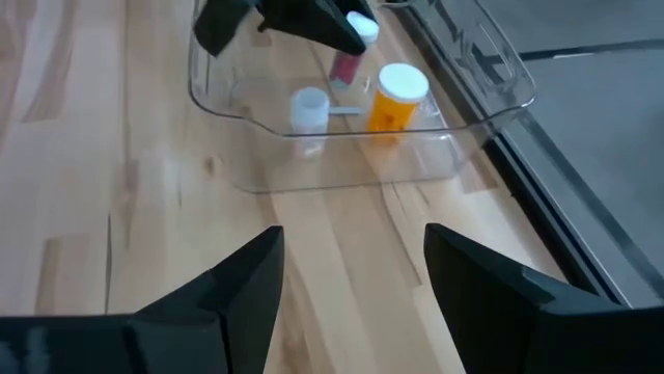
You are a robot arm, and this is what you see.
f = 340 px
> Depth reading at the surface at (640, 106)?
1.777 meters
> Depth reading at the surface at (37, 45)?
0.370 meters
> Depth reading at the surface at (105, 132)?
0.317 meters
